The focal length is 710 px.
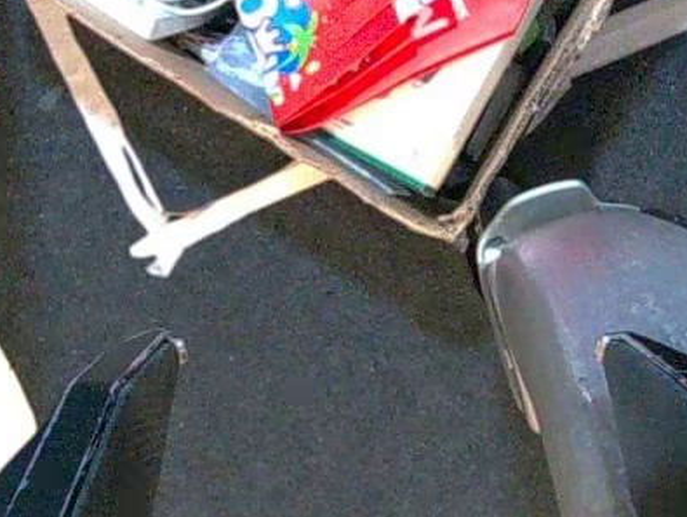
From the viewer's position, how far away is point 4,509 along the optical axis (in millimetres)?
69

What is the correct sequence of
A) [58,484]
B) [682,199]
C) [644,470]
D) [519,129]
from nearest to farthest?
1. [58,484]
2. [644,470]
3. [519,129]
4. [682,199]

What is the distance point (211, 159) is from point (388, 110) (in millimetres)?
230

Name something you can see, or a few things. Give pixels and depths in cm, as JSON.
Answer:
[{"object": "cardboard box", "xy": [359, 180], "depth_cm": 44.4}]

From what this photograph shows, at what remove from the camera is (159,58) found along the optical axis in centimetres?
45.8

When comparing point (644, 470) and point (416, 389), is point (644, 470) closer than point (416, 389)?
Yes

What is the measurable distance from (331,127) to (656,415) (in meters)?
0.380

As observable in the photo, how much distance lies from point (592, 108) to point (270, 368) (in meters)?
0.352

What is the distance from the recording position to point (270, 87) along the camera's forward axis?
46.1 centimetres

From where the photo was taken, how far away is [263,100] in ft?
1.548

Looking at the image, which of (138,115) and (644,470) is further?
(138,115)

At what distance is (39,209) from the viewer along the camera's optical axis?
649mm

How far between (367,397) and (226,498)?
0.171 meters

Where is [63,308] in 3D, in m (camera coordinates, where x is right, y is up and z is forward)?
(-0.263, -0.048, 0.660)

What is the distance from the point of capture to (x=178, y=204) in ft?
2.072

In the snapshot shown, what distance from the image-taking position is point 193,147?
62.1 centimetres

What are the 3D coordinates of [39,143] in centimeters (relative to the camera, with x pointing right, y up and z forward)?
(-27.7, 10.4, 64.1)

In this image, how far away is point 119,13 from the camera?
0.492m
